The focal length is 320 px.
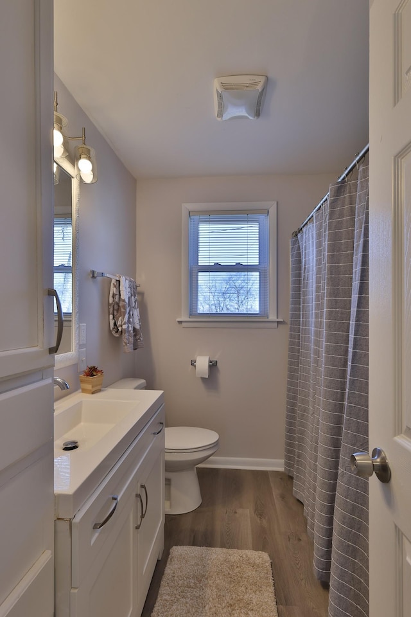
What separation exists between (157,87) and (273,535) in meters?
2.51

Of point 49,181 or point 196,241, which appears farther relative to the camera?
point 196,241

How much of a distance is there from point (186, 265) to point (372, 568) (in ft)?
7.23

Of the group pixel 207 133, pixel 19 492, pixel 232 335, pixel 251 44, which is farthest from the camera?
pixel 232 335

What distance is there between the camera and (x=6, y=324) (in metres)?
0.58

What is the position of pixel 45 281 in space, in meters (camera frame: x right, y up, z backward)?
(-0.34, 0.06, -0.69)

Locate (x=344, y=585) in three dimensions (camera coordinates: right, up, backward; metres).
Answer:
(0.53, -1.04, -1.22)

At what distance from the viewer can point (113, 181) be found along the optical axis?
7.30ft

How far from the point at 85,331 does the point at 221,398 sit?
1.31 m

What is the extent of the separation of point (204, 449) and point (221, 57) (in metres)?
2.11

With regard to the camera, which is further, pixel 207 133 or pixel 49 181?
pixel 207 133

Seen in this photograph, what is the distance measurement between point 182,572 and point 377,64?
2.08 m

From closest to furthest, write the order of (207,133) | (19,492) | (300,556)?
1. (19,492)
2. (300,556)
3. (207,133)

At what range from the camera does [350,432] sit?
4.15 feet

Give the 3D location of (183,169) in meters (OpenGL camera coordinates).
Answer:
(-0.17, 1.09, -2.55)

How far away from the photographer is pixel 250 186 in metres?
2.64

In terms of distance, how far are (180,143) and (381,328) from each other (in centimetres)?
191

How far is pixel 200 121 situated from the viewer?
188 cm

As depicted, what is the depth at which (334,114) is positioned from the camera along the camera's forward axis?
1824mm

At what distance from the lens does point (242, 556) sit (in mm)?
1687

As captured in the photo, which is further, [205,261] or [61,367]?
[205,261]

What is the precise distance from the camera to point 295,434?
238 centimetres

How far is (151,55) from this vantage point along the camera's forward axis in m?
1.42
